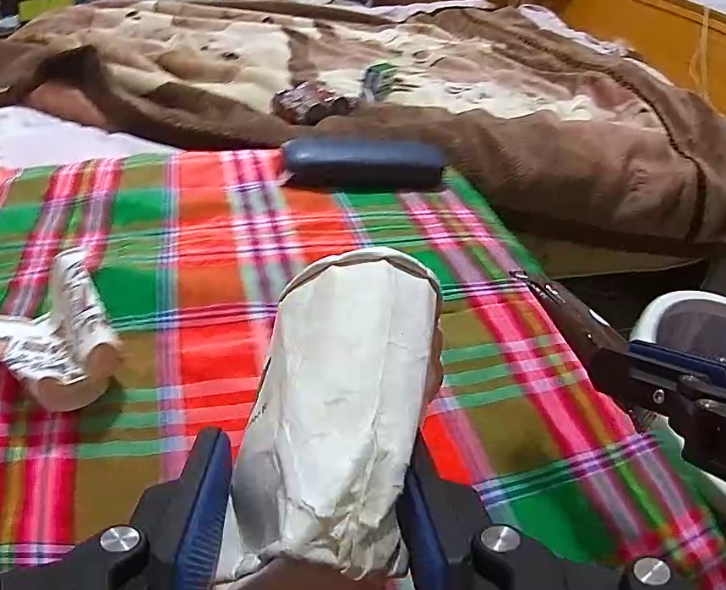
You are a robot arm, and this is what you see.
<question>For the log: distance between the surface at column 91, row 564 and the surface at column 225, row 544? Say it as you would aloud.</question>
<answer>Forty millimetres.</answer>
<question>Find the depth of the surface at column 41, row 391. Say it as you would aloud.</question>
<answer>Two hundred millimetres.</answer>
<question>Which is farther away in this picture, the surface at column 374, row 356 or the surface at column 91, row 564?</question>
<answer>The surface at column 374, row 356.</answer>
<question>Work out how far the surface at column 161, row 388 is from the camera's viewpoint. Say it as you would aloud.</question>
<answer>Two hundred forty-two millimetres.</answer>
